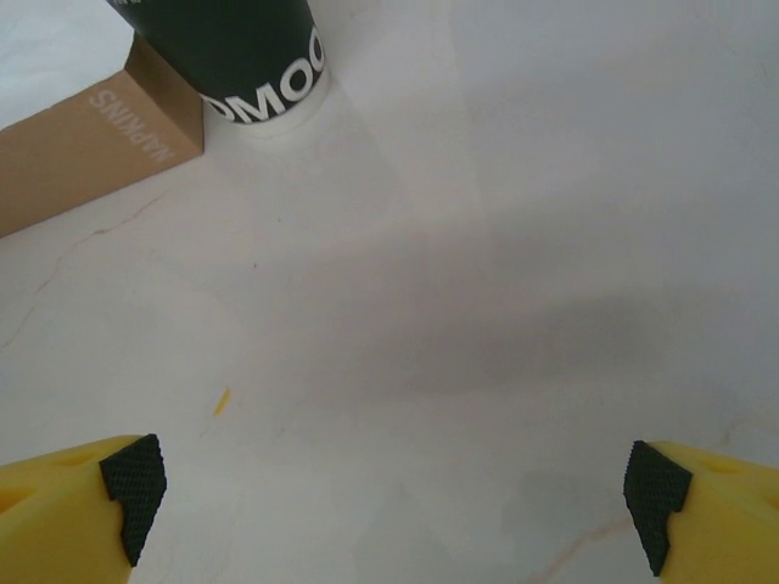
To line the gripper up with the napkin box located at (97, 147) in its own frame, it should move 15 cm left and 3 cm up.
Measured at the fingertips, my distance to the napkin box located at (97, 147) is 24 cm.
